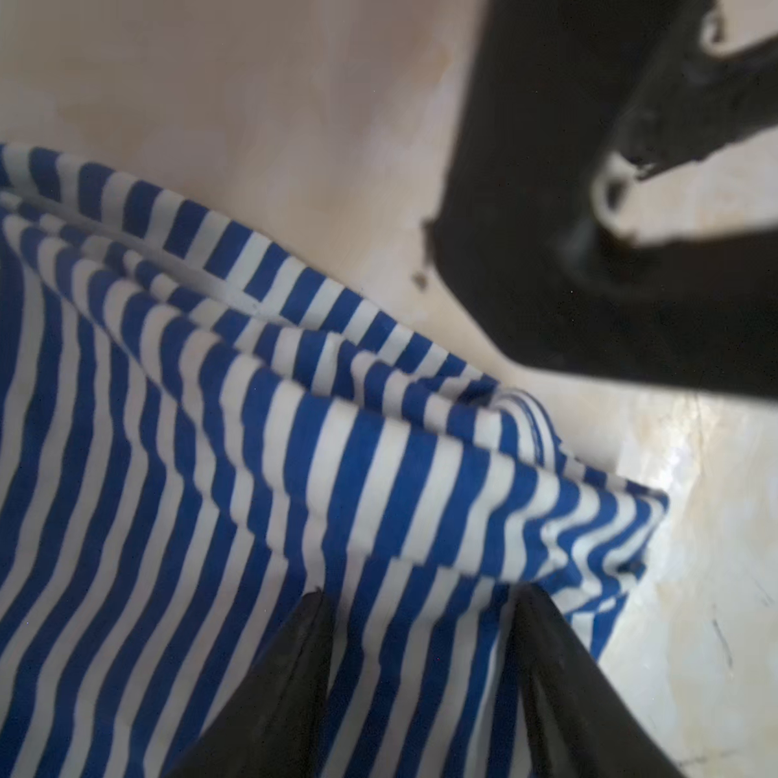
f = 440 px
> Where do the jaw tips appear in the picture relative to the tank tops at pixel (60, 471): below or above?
In the picture, the jaw tips are below the tank tops at pixel (60, 471).
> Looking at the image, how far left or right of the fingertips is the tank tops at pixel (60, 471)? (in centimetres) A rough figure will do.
About 8 centimetres left, I think.
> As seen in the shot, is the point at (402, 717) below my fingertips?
Yes.
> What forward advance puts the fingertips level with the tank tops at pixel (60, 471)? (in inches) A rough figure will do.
Roughly 1 inch.
